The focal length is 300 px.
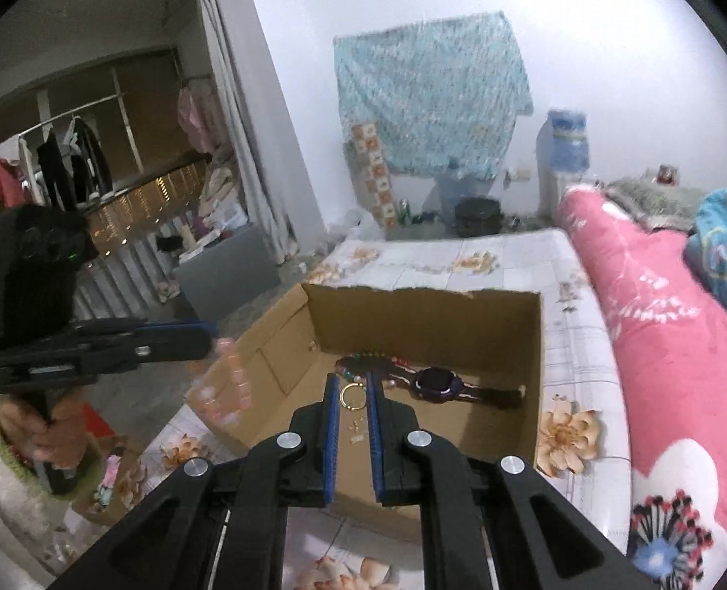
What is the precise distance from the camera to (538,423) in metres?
0.150

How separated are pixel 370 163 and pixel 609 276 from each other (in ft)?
5.961

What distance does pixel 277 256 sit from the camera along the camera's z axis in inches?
78.20

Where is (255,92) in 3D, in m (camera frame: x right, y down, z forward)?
(-0.639, -1.247, 1.469)

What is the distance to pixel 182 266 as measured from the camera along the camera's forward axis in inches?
54.60

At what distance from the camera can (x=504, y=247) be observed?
600 millimetres

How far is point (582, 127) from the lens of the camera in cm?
119.3

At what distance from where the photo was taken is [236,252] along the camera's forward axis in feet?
5.144

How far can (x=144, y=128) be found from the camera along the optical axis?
6.208 feet

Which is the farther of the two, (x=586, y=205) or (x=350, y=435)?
(x=586, y=205)

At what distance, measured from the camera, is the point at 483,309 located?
29.4 cm

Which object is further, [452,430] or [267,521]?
[452,430]

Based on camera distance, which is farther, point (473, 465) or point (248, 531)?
point (473, 465)

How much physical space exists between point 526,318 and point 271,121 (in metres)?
1.847

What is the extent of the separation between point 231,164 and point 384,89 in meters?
1.190

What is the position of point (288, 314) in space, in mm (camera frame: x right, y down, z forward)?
(-95, 24, 376)

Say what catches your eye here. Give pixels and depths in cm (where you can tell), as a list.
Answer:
- small gold ring [351,397]
- box [423,316]: 33.5 cm
- rolled pink quilt [675,357]
- watch [435,383]: 32.3 cm

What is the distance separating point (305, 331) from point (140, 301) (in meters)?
2.438
